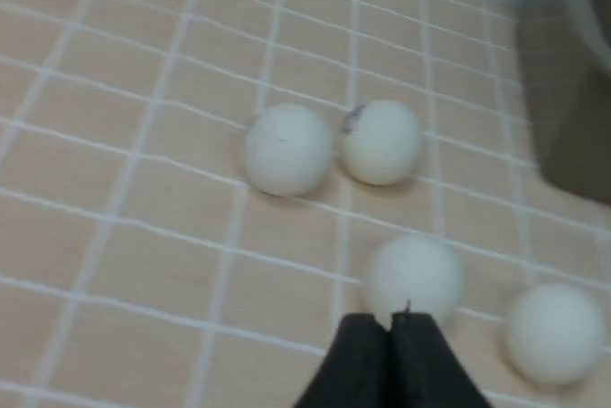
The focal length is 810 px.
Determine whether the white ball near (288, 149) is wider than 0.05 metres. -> no
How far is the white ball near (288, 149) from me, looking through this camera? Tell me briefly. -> It's roughly 0.330 metres from the lens.
